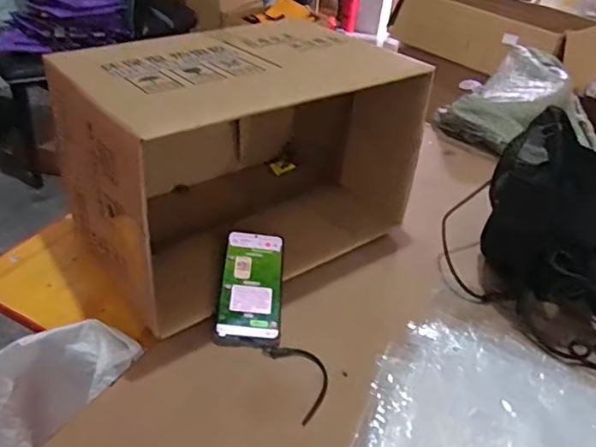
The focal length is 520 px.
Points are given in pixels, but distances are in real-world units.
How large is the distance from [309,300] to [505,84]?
0.946m

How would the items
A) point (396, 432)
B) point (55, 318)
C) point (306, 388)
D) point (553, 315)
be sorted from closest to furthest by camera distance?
point (396, 432)
point (306, 388)
point (55, 318)
point (553, 315)

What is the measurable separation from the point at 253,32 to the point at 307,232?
308 mm

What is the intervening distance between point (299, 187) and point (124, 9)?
1389 millimetres

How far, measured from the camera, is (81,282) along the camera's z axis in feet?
2.305

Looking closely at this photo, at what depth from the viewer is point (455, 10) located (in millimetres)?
2283

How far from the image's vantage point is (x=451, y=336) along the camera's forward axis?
1.998 ft

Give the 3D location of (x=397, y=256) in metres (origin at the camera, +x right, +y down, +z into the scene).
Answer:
(0.145, 0.048, 0.758)

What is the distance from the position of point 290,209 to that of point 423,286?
0.786 feet

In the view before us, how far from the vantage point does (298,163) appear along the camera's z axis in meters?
0.930

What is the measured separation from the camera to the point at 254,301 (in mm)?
631

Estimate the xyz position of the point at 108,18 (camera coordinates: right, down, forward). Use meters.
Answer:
(-0.675, -0.730, 1.857)

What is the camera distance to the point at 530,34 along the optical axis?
2.115m

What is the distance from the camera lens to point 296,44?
2.446 ft

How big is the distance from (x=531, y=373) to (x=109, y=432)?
44.9cm

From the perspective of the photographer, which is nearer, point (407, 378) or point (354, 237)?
point (407, 378)

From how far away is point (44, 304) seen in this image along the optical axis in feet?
2.084

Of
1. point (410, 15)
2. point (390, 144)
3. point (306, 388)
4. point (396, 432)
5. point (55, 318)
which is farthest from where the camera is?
point (410, 15)

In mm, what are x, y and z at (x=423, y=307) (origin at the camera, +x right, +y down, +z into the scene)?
(163, 109, 676)

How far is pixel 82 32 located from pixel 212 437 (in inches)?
68.95

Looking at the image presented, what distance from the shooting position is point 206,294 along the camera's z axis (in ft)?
2.103

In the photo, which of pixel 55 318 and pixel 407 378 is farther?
pixel 55 318

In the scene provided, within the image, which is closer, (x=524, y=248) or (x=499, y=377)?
(x=499, y=377)
